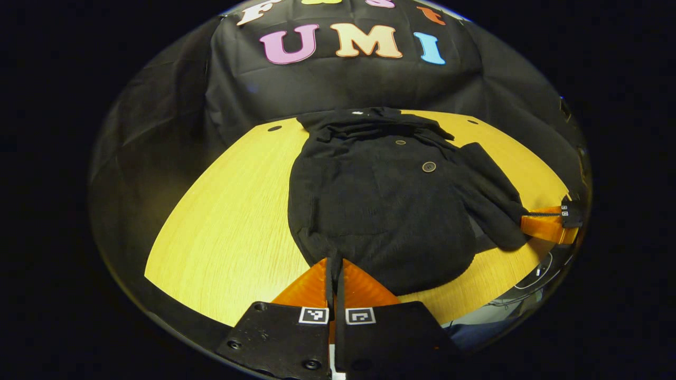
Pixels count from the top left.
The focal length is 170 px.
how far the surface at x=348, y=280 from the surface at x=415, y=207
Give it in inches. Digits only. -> 4
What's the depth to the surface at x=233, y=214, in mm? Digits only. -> 198
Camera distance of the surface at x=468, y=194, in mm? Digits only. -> 161
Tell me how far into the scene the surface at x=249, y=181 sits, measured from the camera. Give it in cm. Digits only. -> 26
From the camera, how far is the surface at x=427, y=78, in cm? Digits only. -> 56
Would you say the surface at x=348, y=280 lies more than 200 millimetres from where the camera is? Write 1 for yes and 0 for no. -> 0
